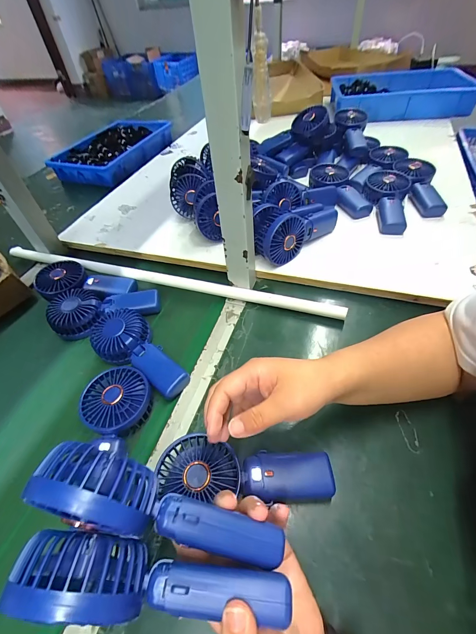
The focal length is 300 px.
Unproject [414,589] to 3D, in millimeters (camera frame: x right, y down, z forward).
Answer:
(161, 249, 269)

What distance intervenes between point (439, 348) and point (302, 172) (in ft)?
1.915

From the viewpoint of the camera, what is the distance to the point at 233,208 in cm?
39.6

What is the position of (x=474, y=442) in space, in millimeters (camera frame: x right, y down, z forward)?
(269, 143, 336)

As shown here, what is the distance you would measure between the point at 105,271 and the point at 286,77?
135.4 centimetres

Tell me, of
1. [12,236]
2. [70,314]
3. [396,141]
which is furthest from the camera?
[396,141]

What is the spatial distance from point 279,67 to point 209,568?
1720 millimetres

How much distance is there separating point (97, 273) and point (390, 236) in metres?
0.570

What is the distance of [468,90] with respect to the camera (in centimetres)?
88.4

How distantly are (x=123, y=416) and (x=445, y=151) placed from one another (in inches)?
43.79

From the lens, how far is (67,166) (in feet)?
2.700

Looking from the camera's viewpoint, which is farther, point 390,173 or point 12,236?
point 12,236

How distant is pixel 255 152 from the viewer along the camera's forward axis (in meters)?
0.730

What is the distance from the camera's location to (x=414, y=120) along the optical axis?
937mm

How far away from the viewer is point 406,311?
1.548ft

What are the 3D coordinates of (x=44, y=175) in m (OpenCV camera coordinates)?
(-0.604, -0.442, 0.921)

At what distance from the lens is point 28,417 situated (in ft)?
1.342

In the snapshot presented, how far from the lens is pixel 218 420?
249 millimetres

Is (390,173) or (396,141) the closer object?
(390,173)

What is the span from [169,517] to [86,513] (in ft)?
0.186

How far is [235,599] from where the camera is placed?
7.20 inches

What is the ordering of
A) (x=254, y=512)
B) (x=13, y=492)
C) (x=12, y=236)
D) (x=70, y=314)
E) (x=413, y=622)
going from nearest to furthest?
(x=254, y=512)
(x=413, y=622)
(x=13, y=492)
(x=70, y=314)
(x=12, y=236)
